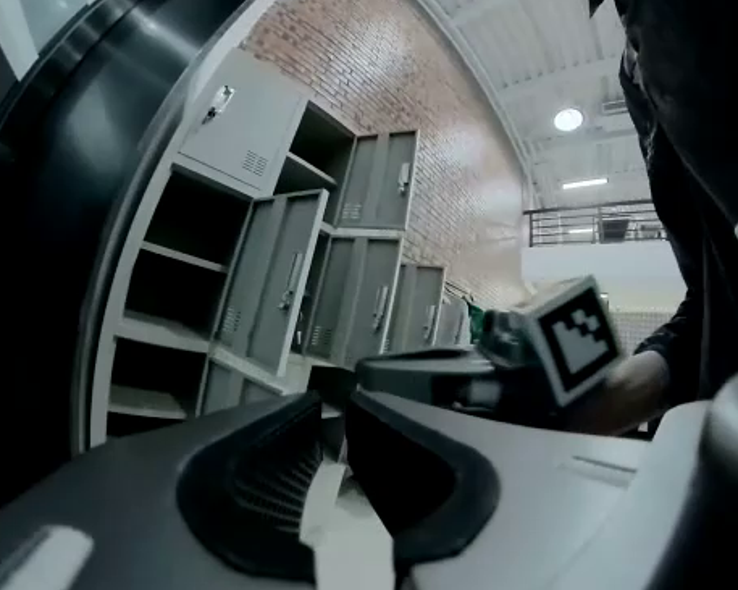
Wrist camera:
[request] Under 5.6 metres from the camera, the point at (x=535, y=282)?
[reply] yes
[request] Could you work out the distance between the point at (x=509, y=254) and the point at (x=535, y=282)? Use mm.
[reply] 700 millimetres
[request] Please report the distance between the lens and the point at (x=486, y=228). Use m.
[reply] 2.775 metres
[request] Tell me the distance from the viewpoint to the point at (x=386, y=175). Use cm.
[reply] 80.9 centimetres
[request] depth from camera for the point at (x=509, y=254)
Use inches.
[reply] 131.4 inches
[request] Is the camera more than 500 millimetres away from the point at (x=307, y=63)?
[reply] yes
